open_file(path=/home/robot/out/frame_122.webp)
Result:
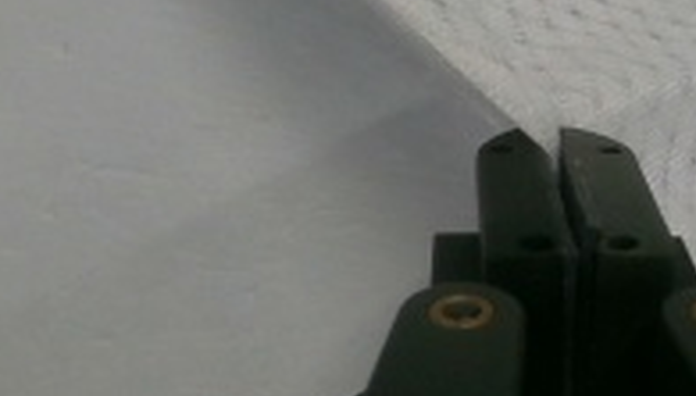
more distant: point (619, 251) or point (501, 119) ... point (501, 119)
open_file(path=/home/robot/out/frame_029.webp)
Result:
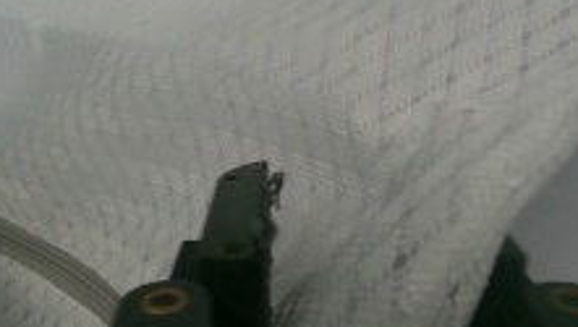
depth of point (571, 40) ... 3.8 inches
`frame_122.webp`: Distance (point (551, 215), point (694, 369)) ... 1.1 inches
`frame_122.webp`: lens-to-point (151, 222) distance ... 4.6 inches
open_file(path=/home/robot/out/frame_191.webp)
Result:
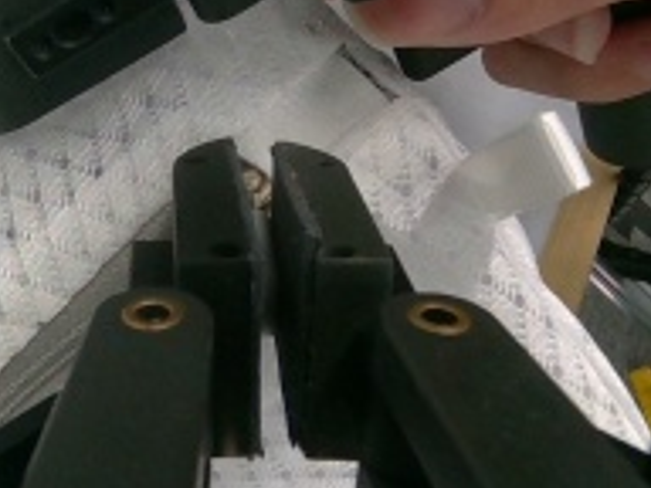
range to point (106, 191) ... 5.6 inches
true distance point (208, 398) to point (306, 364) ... 0.9 inches
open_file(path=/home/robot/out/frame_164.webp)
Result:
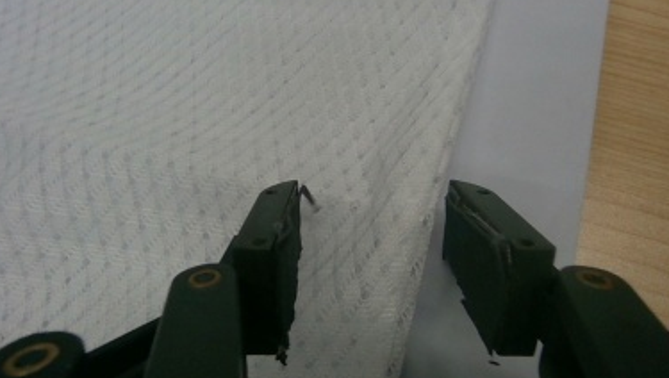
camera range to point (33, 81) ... 6.6 inches
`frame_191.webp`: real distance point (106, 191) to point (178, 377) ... 3.3 inches
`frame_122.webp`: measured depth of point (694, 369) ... 2.5 inches
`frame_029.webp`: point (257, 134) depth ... 5.4 inches
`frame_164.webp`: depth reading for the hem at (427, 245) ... 5.0 inches
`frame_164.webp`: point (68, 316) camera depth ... 4.7 inches
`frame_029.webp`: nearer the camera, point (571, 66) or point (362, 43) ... point (571, 66)
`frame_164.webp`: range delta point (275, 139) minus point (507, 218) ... 2.8 inches
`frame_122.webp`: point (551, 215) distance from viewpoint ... 3.5 inches
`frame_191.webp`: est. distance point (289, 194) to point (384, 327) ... 1.1 inches
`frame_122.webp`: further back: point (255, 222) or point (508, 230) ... point (255, 222)
